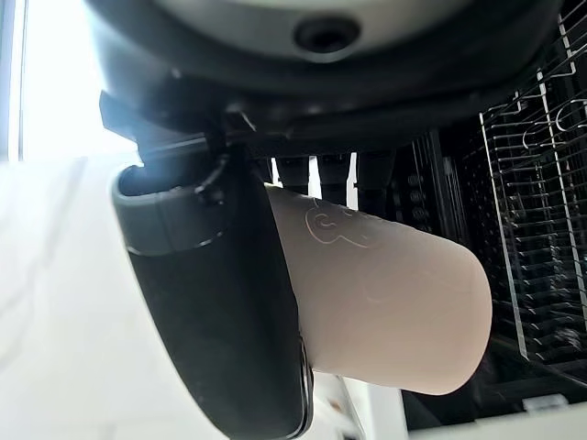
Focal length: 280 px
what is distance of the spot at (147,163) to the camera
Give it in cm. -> Somewhere near 5.6 cm.
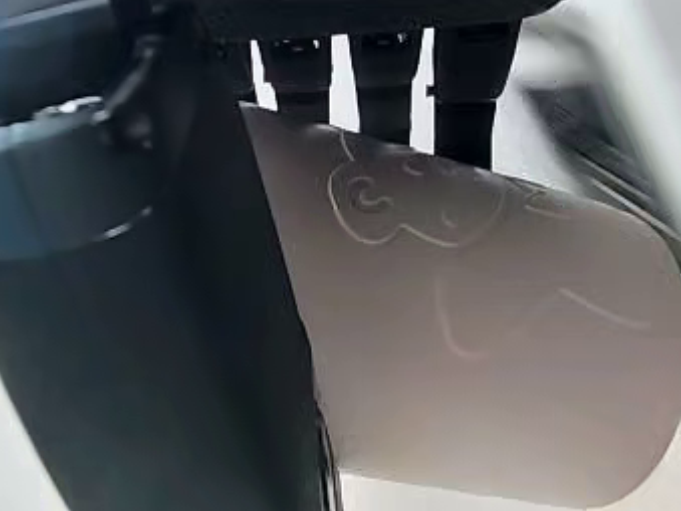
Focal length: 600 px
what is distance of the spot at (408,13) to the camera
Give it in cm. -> Somewhere near 6.9 cm.
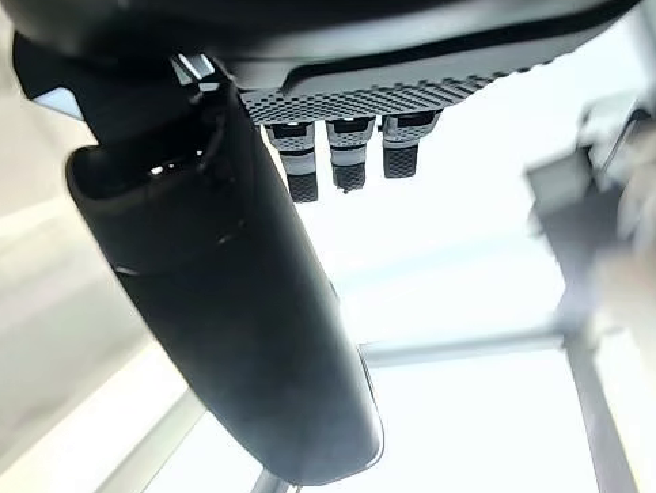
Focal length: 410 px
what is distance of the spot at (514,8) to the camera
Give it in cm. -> Somewhere near 4.9 cm.
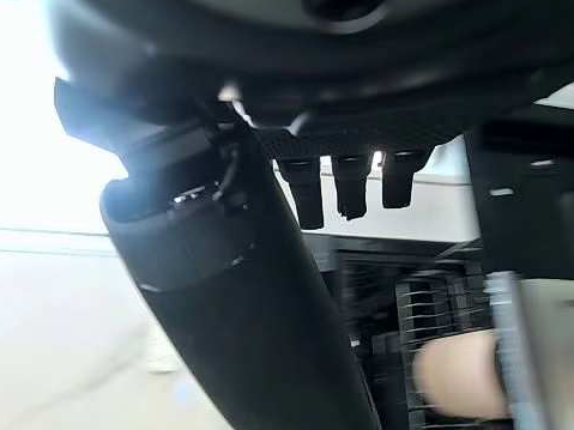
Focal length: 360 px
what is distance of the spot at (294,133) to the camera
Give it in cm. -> Somewhere near 6.4 cm.
